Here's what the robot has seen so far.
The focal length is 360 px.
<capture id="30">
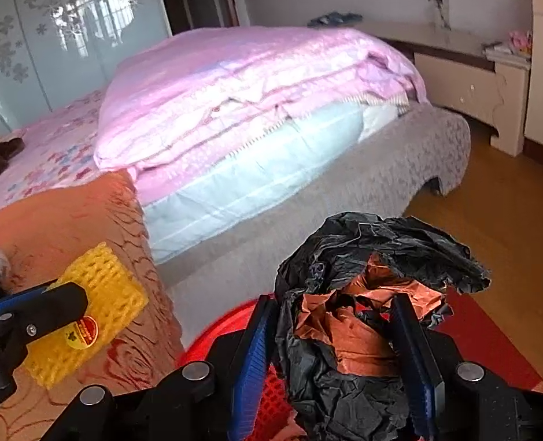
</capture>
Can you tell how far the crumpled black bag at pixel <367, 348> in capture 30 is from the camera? About 9.3 centimeters from the camera.
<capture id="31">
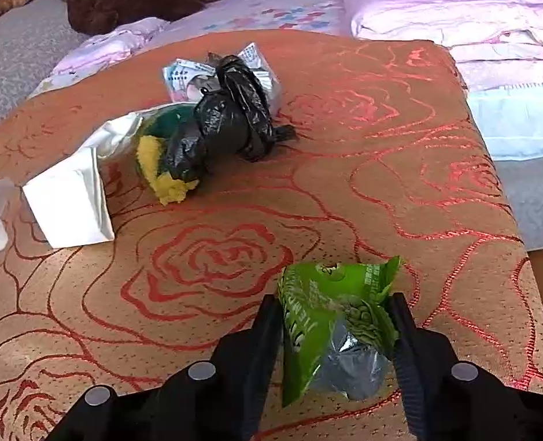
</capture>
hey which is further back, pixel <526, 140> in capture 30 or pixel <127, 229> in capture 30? I'd go with pixel <526, 140> in capture 30.
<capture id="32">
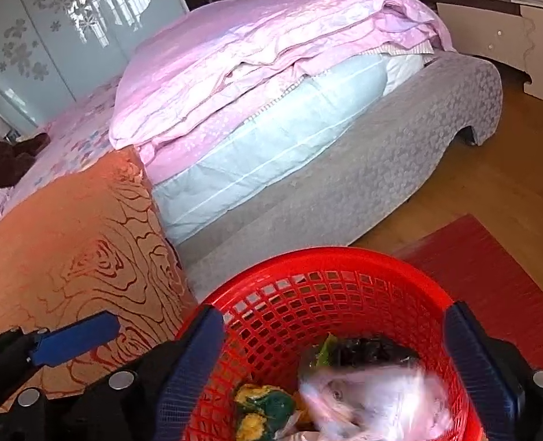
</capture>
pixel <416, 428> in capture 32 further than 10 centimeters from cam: Yes
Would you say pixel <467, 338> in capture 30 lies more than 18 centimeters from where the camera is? Yes
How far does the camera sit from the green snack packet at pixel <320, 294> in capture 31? Roughly 11.1 centimeters.
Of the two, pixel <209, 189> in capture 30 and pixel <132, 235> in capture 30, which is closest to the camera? Going with pixel <132, 235> in capture 30.
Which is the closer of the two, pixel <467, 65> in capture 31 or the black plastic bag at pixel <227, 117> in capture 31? the black plastic bag at pixel <227, 117> in capture 31
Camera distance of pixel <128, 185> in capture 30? 46.5 centimeters, roughly.
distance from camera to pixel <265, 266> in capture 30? Its depth is about 85.0 centimeters.
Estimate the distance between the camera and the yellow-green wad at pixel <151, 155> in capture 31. The yellow-green wad at pixel <151, 155> in capture 31 sits about 18.1 centimeters away.
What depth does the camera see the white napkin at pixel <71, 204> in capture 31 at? Close to 16.3 centimeters.
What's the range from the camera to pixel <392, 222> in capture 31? About 15.3 centimeters from the camera.
